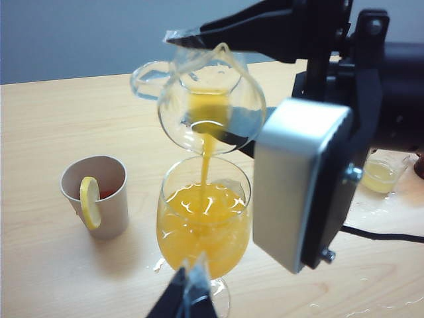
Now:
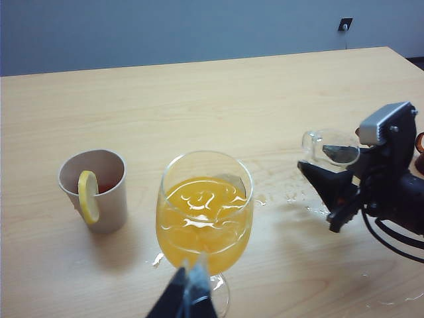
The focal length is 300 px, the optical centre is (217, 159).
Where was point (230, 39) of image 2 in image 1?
hidden
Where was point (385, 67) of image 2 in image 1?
hidden
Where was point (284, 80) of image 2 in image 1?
[283, 86]
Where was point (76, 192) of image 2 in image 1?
[78, 198]
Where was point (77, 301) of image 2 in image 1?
[78, 307]
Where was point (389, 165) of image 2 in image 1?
moved
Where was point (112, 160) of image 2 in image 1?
[113, 166]
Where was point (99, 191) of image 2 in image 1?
[101, 197]
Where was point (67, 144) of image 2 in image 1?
[68, 150]
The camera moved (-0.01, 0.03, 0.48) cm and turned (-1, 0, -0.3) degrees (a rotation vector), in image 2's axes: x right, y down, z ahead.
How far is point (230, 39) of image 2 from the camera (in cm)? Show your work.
In image 1: hidden, so can't triangulate
Depth ~ 184.4 cm
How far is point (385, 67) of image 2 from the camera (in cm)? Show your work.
In image 1: hidden, so can't triangulate
Depth ~ 79.4 cm
